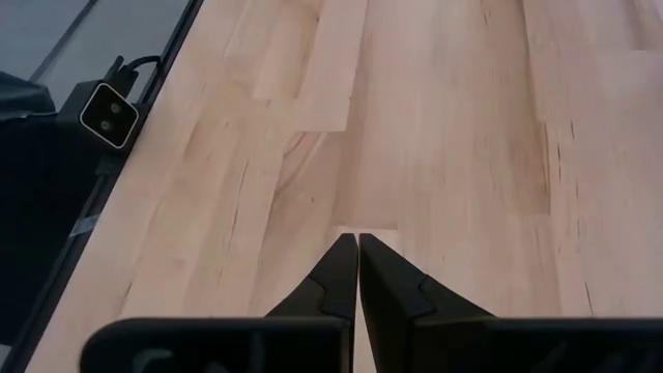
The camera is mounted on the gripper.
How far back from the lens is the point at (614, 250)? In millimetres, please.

I'd estimate 194 millimetres.

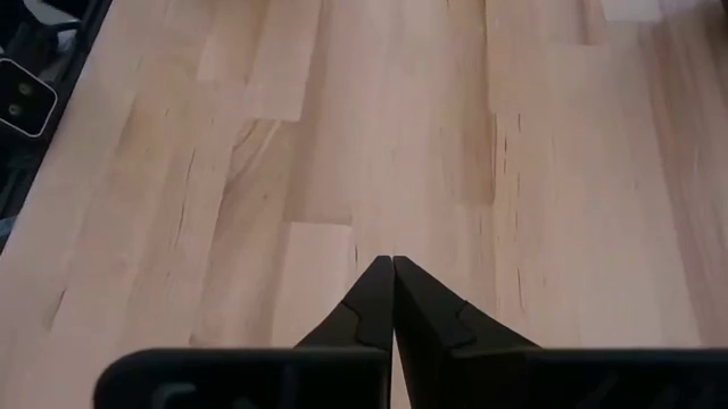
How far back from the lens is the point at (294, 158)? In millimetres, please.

I'd estimate 266 millimetres.

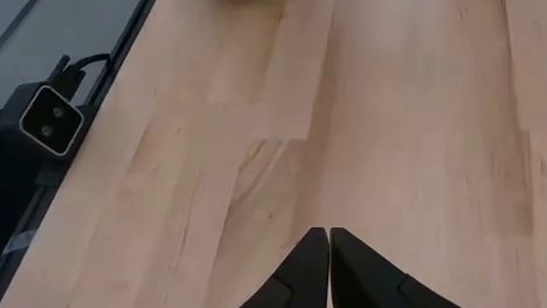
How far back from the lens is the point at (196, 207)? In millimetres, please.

I'd estimate 267 millimetres.

